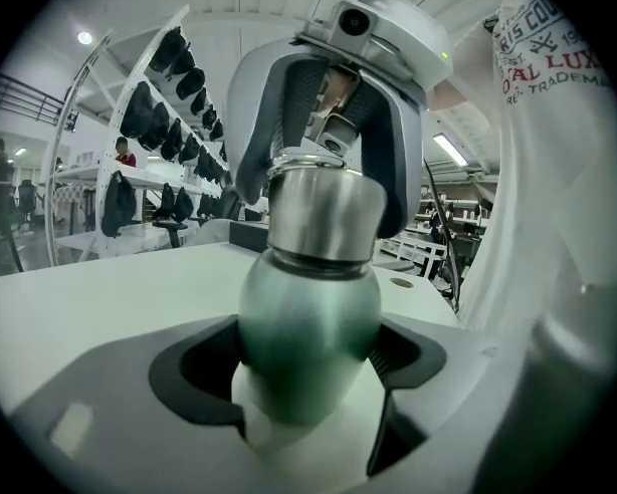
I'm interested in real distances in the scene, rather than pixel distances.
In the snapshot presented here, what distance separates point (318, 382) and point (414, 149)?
0.482 ft

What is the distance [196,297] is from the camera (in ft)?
0.546

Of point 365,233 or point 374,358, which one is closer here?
point 365,233

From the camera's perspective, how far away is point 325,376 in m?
0.068

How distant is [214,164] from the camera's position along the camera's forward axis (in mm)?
1367

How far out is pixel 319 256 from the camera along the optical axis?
6.5 cm

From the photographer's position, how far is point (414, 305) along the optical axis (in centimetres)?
24.2

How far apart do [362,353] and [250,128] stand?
0.129 meters

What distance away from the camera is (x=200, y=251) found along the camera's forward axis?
1.105 feet

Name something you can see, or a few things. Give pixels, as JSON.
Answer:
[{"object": "tall rack", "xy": [93, 172]}]

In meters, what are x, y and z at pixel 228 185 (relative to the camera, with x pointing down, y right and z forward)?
(-0.428, -0.554, 0.931)

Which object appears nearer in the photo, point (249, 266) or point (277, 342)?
point (277, 342)

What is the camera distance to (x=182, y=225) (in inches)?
31.36

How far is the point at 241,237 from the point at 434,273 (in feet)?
9.451

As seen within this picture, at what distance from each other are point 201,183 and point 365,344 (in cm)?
181.3

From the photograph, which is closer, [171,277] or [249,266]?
[171,277]

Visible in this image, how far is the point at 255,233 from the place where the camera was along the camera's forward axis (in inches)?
16.06

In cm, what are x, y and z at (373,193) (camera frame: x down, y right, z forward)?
(-2.5, 3.0, 6.5)
